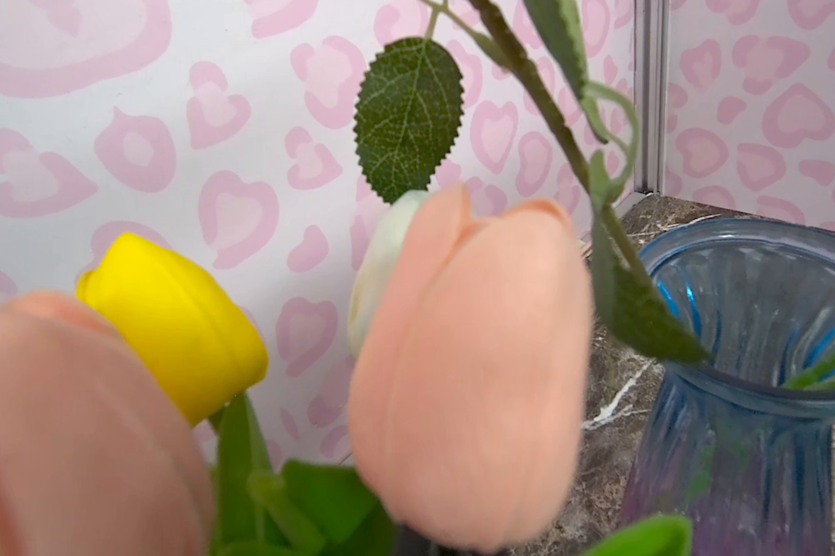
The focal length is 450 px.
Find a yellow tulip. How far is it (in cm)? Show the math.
Pixel: (166, 305)
Endpoints: (110, 248), (238, 392)
Span in the image = √((238 − 110)² + (392 − 248)²) = 193 px
Real span ≈ 4.0 cm
Distance = focal length × real span / span in the image = 450 × 4.0 / 193 = 9.3 cm
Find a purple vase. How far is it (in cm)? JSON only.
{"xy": [773, 288], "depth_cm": 20.3}
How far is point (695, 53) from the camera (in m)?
0.603
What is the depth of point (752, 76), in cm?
56.9
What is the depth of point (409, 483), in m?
0.072
